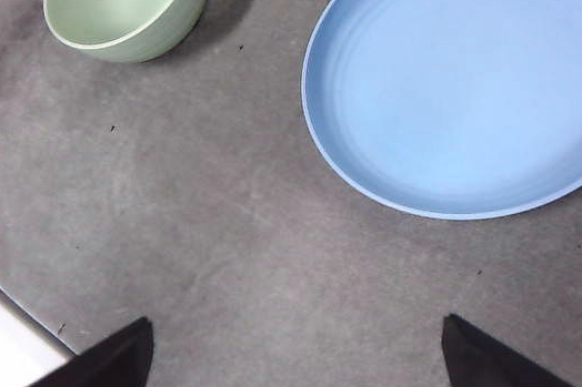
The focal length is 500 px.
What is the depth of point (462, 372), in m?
0.109
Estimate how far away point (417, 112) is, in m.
0.318
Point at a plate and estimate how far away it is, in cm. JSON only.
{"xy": [474, 74], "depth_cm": 31.2}
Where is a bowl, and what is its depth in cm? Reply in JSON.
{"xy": [128, 0], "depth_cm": 44.2}
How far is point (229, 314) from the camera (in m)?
0.323
